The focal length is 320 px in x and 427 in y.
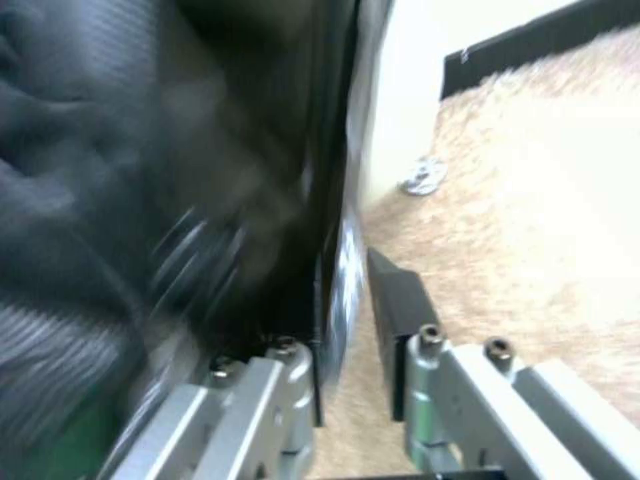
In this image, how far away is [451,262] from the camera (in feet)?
1.286

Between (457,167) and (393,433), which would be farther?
(457,167)

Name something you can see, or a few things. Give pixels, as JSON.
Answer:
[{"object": "bag", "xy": [134, 167]}]

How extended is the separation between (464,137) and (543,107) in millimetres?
98

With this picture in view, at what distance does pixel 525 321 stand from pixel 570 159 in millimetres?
165

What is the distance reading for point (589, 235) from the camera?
1.117 ft

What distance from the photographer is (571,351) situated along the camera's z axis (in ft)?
1.012

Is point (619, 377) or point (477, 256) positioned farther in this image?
point (477, 256)

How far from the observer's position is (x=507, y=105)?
445 mm

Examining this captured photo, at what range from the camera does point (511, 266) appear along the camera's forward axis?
0.362 metres

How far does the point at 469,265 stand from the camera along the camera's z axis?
0.382m

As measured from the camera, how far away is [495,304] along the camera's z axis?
0.353m

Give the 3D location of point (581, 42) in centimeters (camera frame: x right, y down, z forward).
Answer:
(36.0, -20.9, 44.2)

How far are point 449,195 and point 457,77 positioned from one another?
165mm

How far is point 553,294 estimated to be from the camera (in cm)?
33.3

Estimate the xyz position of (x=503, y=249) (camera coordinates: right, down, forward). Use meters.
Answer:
(0.211, 0.005, 0.372)

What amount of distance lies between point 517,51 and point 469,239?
24.0 centimetres

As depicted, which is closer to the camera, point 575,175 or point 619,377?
point 619,377
